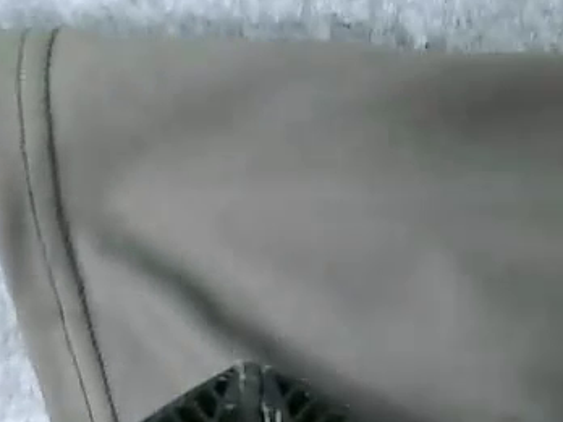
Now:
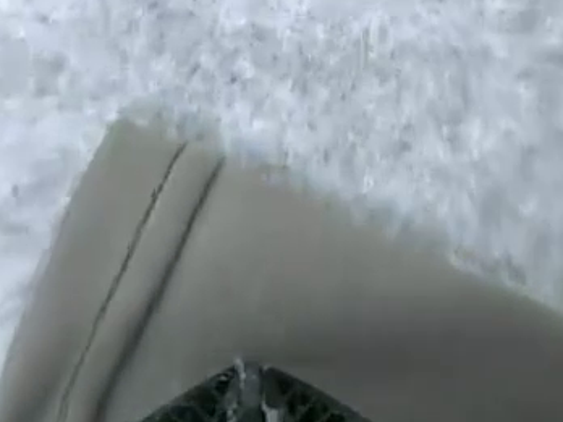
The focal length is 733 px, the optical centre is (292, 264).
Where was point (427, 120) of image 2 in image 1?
out of view
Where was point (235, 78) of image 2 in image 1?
out of view
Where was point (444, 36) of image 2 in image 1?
out of view
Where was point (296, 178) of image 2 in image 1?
[123, 21]
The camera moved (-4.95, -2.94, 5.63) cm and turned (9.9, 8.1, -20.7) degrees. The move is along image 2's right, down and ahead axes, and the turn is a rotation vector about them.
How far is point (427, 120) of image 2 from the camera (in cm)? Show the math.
Same point in image 1: out of view, so can't triangulate
Estimated depth ≈ 12.9 cm
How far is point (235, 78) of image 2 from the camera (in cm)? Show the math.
Same point in image 1: out of view, so can't triangulate
Estimated depth ≈ 12.5 cm
